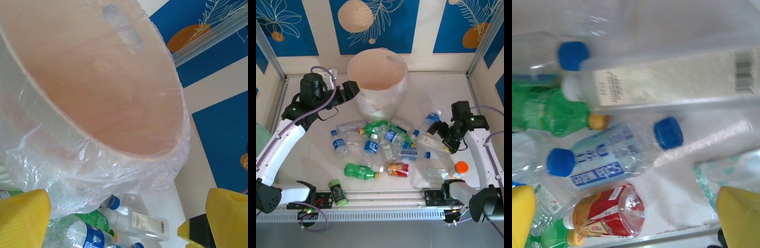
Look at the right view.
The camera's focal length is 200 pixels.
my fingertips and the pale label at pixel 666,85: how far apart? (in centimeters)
The pale label at pixel 666,85 is 9.8cm away.
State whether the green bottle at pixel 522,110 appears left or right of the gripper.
Left, that's it.
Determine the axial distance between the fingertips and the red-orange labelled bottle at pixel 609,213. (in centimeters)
10.8cm in the pointing direction.
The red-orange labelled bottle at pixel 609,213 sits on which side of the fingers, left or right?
Easy: left.
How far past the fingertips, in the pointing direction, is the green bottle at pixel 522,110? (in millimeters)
About 147mm, forward only.
